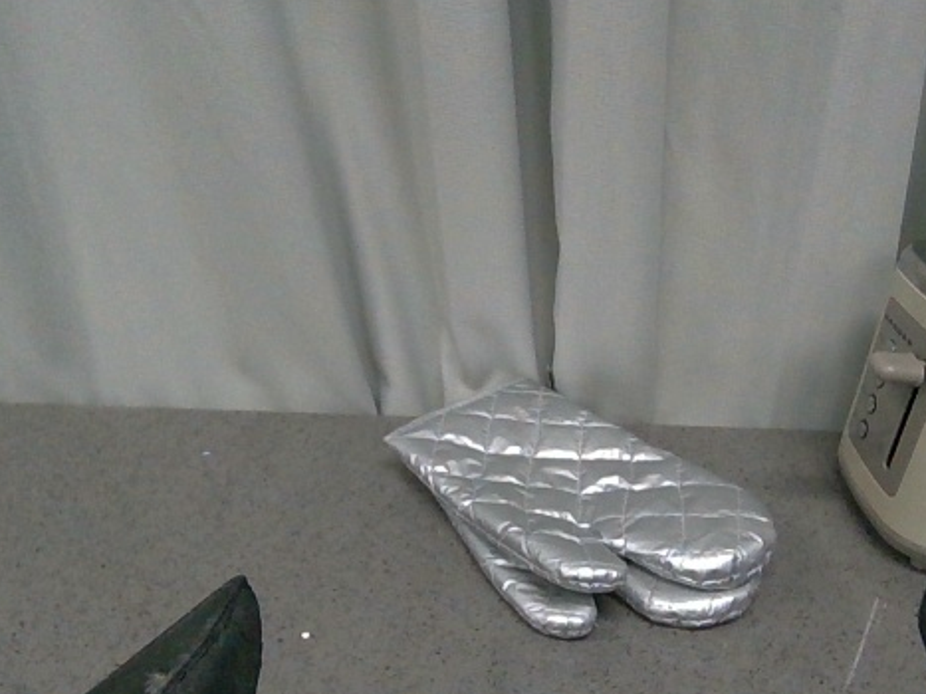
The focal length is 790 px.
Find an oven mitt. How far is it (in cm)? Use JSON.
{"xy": [558, 488], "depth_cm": 56.3}
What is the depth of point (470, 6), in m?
0.511
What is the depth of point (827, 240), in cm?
58.7
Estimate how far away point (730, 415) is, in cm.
69.3
